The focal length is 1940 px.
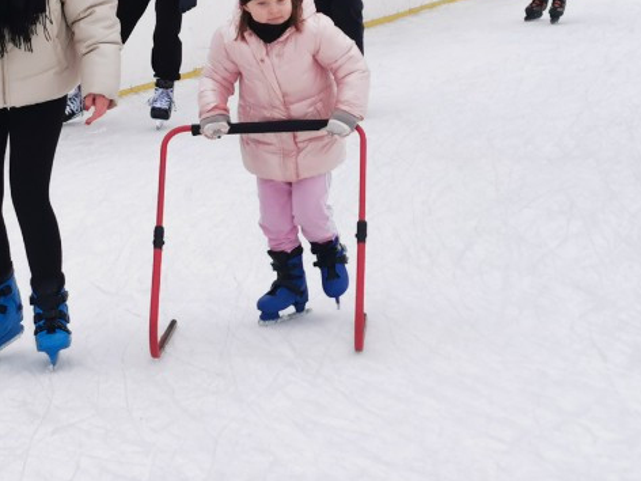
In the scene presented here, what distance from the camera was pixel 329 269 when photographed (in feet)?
17.4

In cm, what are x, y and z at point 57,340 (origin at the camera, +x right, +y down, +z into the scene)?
(-66, 25, 491)

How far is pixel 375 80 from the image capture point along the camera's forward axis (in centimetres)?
1038

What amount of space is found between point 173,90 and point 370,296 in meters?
4.22

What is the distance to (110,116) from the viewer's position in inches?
373

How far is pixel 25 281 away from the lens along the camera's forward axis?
5.95m

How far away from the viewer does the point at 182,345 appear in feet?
16.7

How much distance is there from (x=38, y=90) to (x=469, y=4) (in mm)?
10197

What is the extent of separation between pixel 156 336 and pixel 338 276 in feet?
1.95

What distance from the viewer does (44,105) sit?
192 inches

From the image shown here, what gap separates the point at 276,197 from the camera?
16.9ft

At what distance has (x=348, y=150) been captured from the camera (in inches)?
312

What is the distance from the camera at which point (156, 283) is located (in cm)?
493

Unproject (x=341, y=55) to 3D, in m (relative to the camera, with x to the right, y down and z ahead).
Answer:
(0.05, -0.48, 5.01)

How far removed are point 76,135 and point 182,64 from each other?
7.05 feet

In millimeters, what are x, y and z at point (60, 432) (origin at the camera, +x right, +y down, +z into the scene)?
(-583, 431, 4397)
